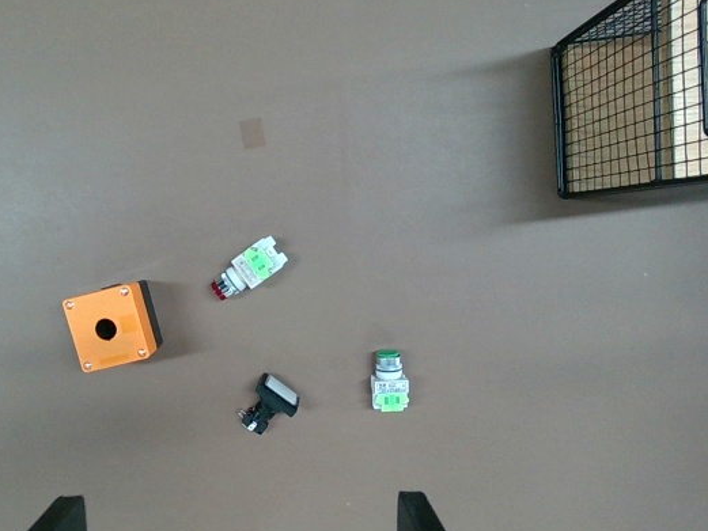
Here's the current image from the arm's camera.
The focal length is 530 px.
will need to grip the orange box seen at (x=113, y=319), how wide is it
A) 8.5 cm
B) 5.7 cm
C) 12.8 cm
A)
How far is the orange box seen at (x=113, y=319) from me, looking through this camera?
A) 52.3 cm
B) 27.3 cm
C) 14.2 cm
A)
